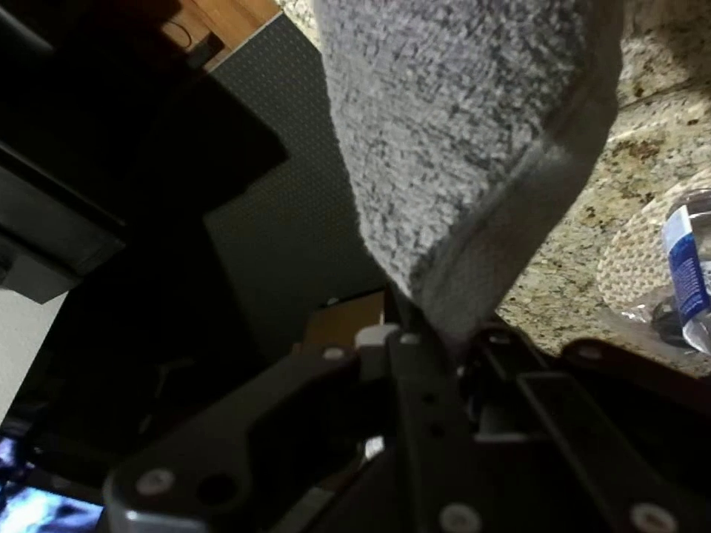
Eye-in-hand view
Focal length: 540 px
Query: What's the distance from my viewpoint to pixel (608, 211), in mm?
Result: Looks like 543 mm.
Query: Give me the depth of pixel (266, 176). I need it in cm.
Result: 204 cm, roughly.
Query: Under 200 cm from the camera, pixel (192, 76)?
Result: Yes
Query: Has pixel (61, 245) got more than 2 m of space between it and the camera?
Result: No
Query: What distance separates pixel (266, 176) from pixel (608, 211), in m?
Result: They're about 1.63 m apart.
